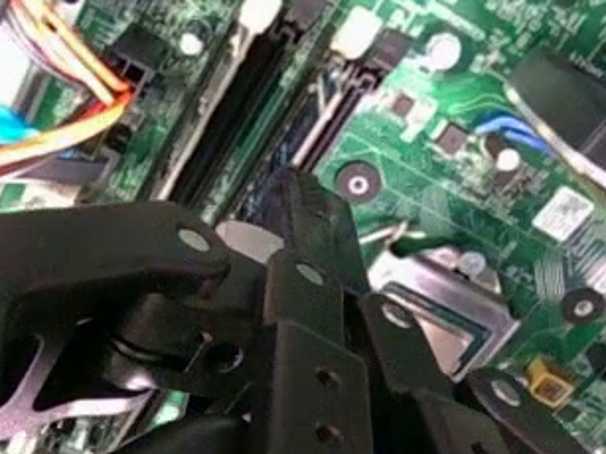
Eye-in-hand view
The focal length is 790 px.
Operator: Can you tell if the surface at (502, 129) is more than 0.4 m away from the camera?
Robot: No.
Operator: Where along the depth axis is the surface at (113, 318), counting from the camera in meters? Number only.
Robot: 0.107
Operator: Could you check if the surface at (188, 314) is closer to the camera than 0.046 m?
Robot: No.
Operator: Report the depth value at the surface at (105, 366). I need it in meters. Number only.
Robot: 0.107
